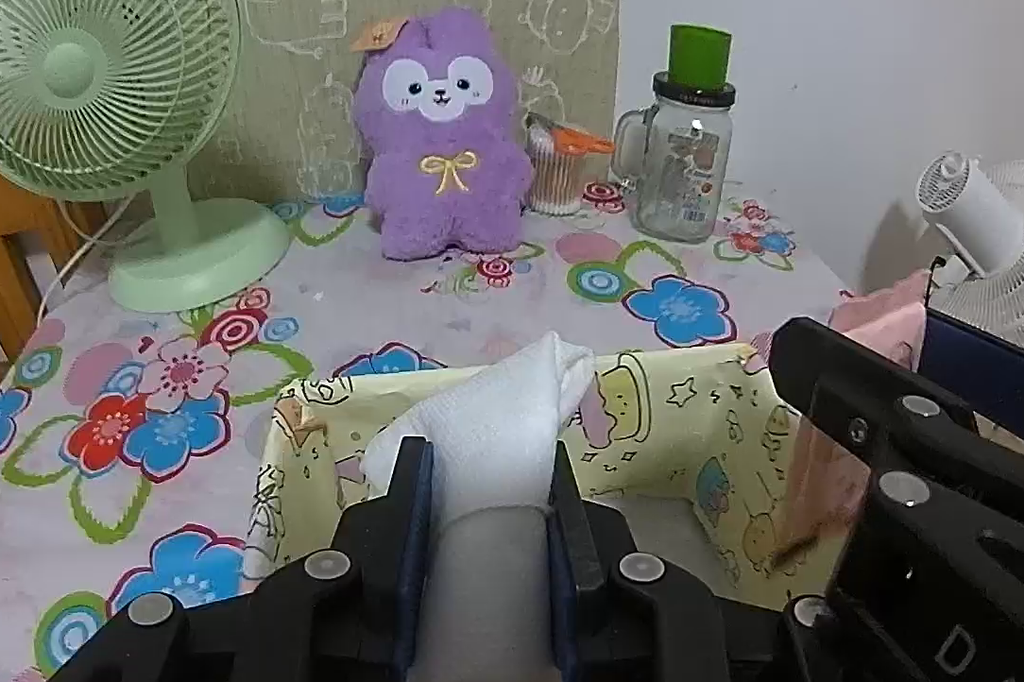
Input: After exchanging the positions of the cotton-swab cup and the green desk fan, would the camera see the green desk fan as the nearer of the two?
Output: no
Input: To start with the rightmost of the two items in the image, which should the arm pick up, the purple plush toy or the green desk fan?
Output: the purple plush toy
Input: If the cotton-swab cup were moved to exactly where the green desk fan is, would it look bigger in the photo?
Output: yes
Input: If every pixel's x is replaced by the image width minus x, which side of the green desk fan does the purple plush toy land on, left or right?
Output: left
